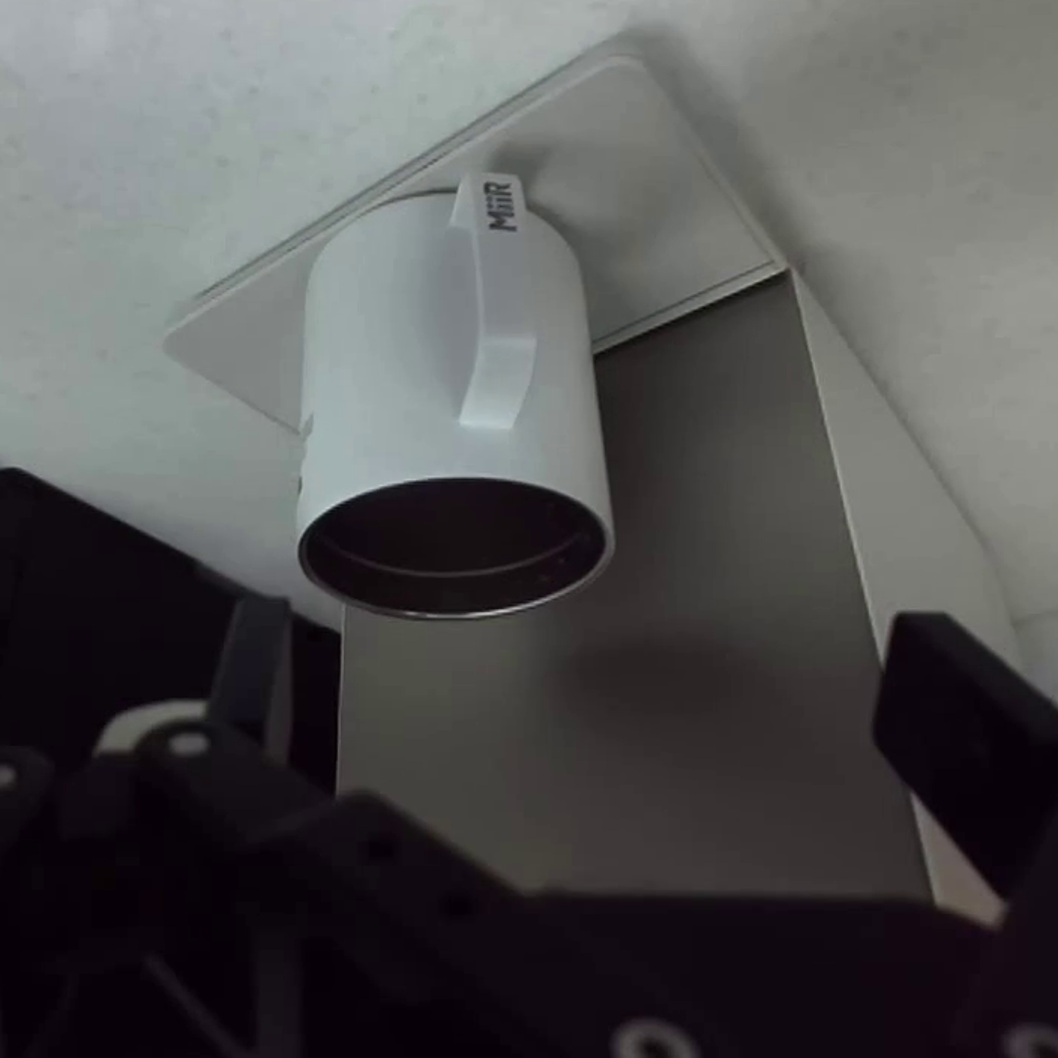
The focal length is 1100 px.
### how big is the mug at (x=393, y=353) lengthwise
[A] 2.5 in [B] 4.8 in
[B] 4.8 in

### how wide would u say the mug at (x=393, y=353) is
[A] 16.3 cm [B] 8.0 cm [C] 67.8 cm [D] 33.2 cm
[B] 8.0 cm

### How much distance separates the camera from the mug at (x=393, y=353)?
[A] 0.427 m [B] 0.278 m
[B] 0.278 m

